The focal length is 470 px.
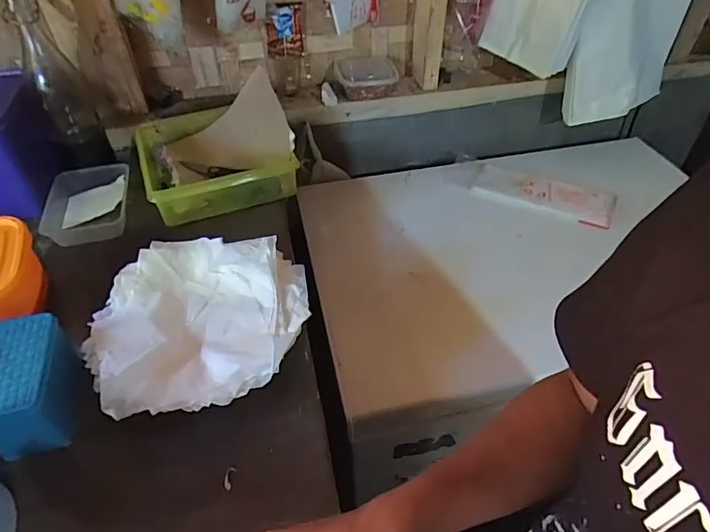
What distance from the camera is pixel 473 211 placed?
90.0 centimetres

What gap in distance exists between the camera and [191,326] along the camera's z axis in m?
0.56

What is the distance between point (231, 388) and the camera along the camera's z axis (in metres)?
0.49

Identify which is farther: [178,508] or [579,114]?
[579,114]

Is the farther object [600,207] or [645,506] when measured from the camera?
[600,207]

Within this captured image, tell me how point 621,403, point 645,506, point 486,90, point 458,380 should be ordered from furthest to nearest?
1. point 486,90
2. point 458,380
3. point 621,403
4. point 645,506

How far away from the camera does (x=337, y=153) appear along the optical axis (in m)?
1.01

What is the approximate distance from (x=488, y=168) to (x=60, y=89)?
0.80 m

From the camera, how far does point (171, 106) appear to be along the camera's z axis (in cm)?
92.7

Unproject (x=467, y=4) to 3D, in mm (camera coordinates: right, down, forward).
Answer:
(217, -505, 916)

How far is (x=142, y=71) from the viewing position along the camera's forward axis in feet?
2.95

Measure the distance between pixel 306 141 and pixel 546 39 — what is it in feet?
1.64

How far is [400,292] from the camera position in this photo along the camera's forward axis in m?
0.76

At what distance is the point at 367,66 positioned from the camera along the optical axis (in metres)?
1.02

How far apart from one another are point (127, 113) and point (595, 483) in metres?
0.93

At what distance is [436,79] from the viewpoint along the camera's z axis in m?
1.00

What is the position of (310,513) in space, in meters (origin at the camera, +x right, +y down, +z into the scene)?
(-0.043, 0.237, 0.454)

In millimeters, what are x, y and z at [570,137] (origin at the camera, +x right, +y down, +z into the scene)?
(490, -293, 1080)

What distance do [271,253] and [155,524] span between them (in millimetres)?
316

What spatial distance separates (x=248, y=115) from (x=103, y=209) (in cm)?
29.1

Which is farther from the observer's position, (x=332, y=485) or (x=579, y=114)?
(x=579, y=114)

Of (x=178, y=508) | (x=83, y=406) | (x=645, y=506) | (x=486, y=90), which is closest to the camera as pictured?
(x=645, y=506)

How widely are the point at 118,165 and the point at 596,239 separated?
0.85 meters
